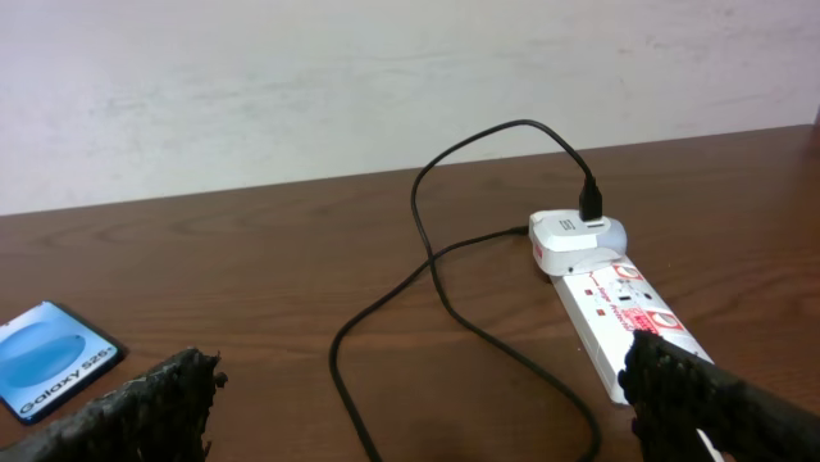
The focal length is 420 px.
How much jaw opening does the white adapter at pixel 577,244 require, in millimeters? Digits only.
70
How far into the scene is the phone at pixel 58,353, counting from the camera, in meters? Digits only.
0.348
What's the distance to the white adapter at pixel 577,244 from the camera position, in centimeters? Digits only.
31.9
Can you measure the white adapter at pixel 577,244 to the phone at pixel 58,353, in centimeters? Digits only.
43.7
